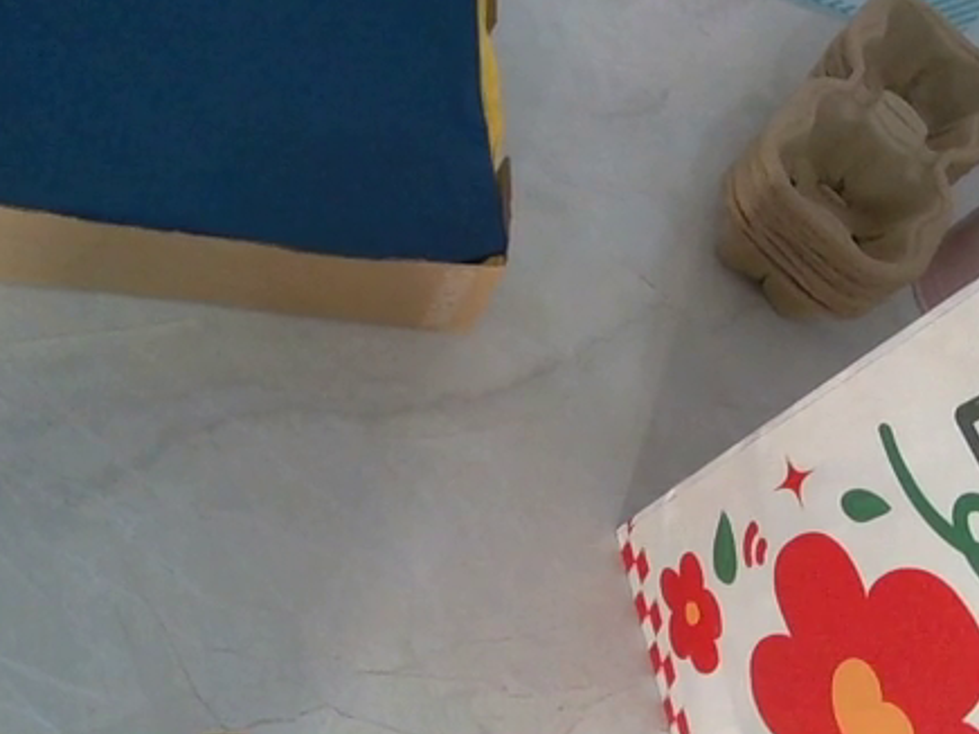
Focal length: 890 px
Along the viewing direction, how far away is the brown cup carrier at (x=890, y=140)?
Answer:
It's 18.2in away.
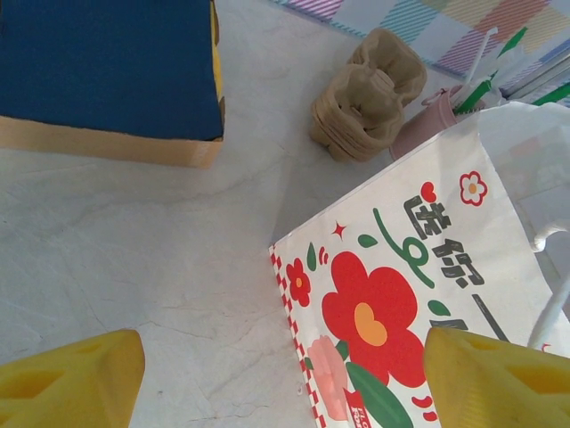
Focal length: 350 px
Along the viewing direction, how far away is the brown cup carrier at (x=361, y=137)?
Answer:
It's 16.2in away.
